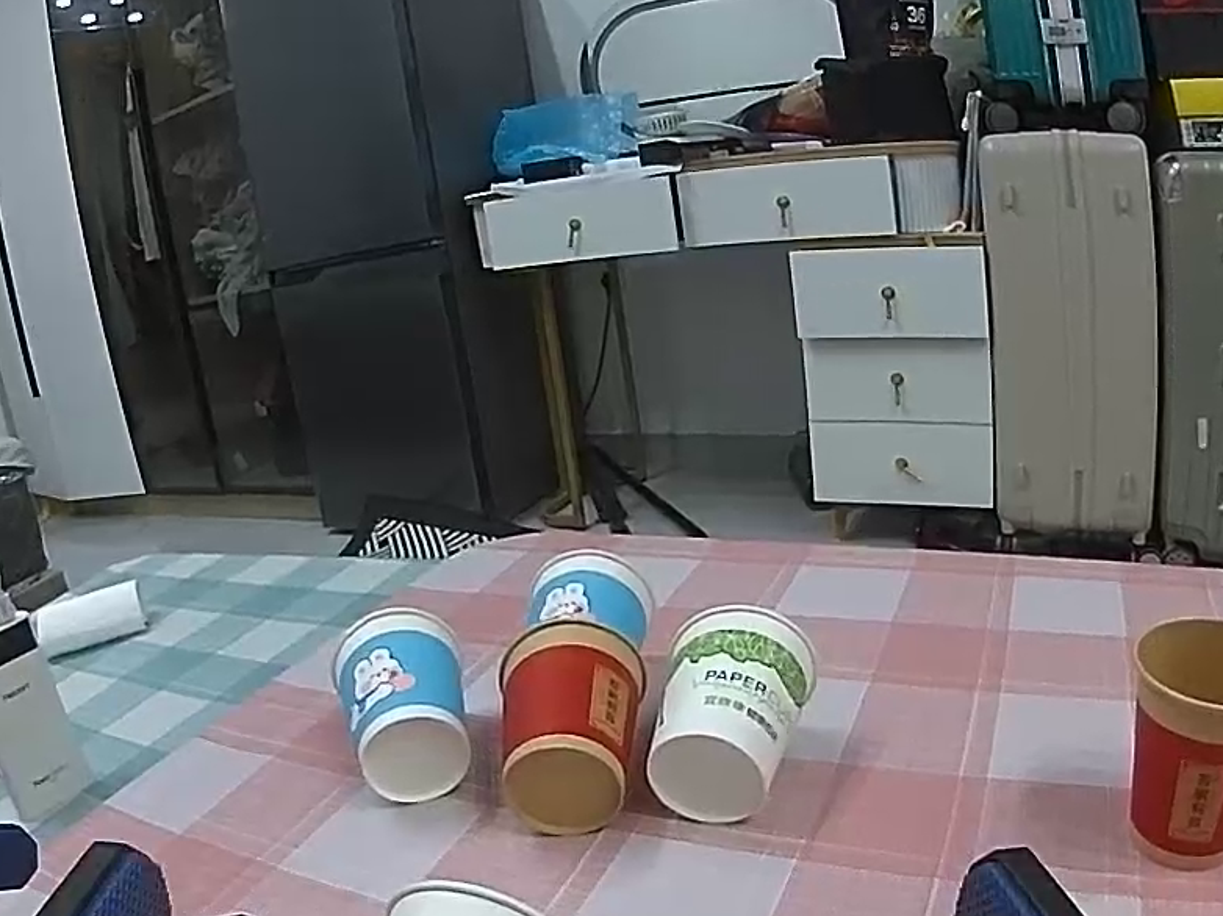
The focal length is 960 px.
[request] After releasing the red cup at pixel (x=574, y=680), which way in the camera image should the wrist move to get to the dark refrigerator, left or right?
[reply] left
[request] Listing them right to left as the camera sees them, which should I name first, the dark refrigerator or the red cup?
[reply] the red cup
